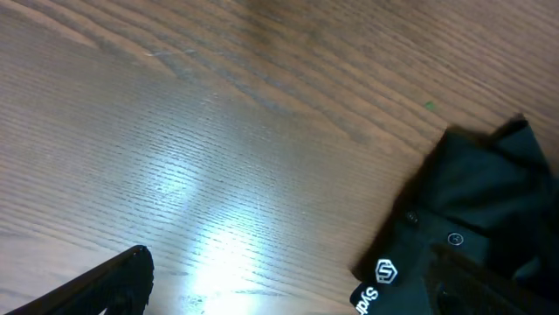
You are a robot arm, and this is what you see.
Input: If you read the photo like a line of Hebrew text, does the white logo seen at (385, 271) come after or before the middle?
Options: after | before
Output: before
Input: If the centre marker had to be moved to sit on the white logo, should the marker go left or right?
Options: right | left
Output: right
